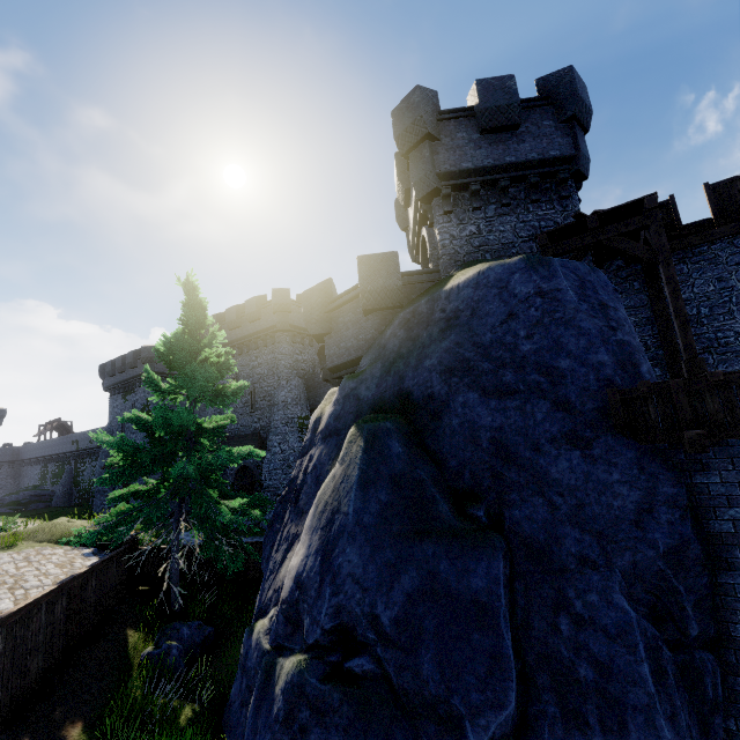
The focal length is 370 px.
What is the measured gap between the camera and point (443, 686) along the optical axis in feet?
16.6

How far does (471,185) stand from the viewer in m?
12.8

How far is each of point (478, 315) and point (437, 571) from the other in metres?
5.75

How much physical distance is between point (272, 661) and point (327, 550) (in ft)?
7.32

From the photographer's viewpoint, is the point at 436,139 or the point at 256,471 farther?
the point at 256,471

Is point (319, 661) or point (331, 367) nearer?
point (319, 661)

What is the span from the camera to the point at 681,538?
5758 mm

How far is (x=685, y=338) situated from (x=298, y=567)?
1034 cm

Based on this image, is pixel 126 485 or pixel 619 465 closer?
pixel 619 465

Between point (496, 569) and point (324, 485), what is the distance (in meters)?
3.67

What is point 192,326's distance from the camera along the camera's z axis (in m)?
12.5

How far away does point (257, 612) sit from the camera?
344 inches

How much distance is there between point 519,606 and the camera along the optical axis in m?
5.76

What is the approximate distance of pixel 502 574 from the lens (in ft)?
19.3

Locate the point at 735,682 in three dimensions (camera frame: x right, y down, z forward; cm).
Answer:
(552, 472, 558)

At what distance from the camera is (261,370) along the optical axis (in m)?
29.1

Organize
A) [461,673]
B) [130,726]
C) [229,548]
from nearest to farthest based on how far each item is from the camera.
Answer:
1. [461,673]
2. [130,726]
3. [229,548]

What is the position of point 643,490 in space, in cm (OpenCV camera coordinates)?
(453, 200, 612)

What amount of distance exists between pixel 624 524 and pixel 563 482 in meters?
1.02

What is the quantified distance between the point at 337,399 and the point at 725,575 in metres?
8.35

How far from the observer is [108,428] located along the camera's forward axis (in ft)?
139

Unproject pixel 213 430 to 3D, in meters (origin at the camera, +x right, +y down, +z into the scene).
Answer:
(-5.44, 2.11, 12.85)

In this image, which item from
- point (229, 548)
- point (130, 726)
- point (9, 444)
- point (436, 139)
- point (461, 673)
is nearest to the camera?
point (461, 673)
